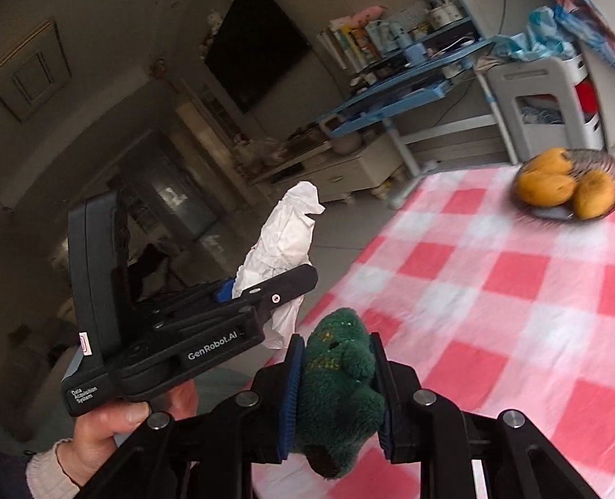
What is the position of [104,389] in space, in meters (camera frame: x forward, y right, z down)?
(0.104, -0.099, 0.063)

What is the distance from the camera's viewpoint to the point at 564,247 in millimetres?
193

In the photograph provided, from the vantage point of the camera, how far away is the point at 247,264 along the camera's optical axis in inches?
7.74

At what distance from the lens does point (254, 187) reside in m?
2.724

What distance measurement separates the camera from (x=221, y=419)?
6.5 centimetres

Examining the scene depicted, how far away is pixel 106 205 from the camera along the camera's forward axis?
11.5 cm

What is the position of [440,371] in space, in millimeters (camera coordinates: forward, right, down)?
(198, 102, 95)

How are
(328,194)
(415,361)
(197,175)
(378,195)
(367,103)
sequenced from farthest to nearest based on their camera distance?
(197,175) > (328,194) > (378,195) > (367,103) > (415,361)

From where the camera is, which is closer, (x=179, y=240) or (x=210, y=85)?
(x=210, y=85)

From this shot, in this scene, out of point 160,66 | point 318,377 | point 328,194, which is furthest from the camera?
point 160,66

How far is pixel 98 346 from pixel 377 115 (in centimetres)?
108.4

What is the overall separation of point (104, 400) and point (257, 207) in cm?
371.0

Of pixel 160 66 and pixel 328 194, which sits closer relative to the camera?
pixel 328 194

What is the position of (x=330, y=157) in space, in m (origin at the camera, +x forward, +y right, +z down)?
(1.724, 0.131, -0.563)

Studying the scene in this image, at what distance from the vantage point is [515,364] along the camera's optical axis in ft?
0.520

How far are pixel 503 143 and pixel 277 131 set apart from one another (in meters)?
1.861

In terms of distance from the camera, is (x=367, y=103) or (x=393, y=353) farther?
(x=367, y=103)

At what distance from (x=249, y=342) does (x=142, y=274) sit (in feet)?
9.173

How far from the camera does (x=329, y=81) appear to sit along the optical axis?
5.422 feet

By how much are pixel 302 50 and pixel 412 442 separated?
1.956 m

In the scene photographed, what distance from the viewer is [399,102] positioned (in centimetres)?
87.5

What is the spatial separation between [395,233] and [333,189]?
1478mm

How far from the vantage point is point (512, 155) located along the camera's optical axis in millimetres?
969
